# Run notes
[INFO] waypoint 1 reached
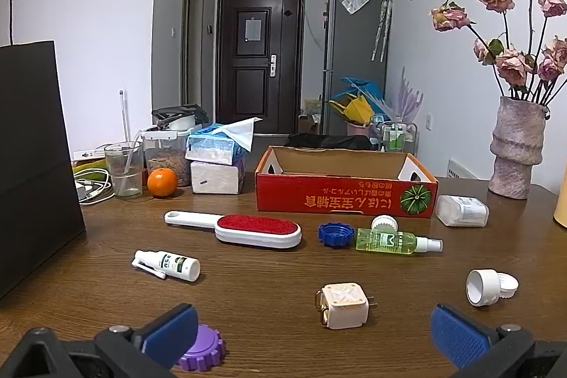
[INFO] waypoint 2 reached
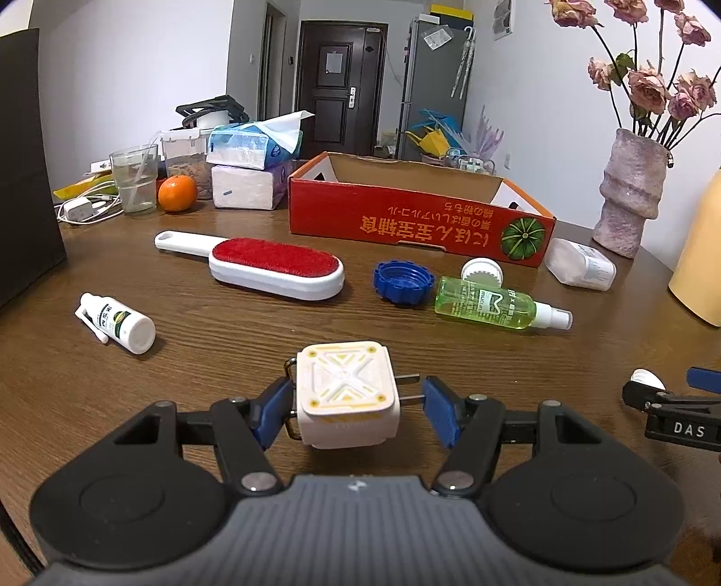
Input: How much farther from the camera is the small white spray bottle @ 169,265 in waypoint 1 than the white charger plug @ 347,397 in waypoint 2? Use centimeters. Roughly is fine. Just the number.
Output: 30
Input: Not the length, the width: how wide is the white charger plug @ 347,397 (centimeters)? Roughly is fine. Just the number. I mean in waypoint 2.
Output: 4
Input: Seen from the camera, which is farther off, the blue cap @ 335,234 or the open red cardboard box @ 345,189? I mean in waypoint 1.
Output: open red cardboard box
